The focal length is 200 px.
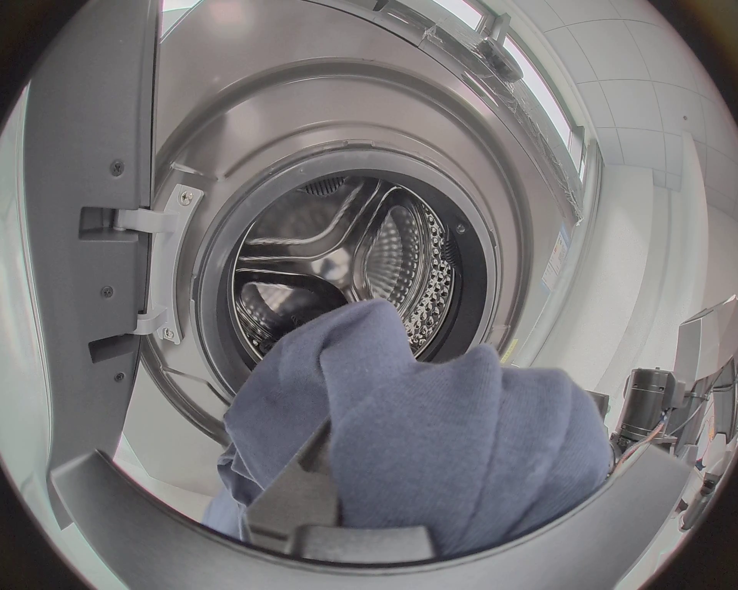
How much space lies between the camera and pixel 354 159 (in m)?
0.126

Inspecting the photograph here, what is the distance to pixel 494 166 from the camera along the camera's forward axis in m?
0.162

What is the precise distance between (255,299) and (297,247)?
161 millimetres

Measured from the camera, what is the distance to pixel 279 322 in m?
0.455

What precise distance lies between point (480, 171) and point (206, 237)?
0.799 ft

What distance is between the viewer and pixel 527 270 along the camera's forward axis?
22.9 centimetres

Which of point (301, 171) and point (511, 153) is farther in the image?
point (511, 153)

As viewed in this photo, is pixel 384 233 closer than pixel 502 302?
No

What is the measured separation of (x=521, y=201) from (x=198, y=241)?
12.48 inches

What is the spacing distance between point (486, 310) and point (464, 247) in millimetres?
83

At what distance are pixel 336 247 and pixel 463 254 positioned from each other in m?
0.267

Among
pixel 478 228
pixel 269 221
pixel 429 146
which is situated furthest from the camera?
pixel 269 221

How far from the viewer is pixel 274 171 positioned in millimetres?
114

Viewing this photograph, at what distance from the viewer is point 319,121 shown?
113mm

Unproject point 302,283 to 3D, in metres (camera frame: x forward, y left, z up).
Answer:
(0.428, 0.148, 0.022)

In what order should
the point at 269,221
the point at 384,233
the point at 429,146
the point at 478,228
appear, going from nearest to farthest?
the point at 429,146 < the point at 478,228 < the point at 269,221 < the point at 384,233

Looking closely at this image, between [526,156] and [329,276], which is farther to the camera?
[329,276]

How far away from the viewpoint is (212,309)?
0.430 ft

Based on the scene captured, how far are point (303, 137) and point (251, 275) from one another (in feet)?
1.177

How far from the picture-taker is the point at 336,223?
404mm

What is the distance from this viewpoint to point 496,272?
210mm

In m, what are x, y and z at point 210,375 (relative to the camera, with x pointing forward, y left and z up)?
(0.149, 0.151, -0.078)

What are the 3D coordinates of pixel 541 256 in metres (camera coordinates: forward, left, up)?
(0.226, -0.245, 0.053)
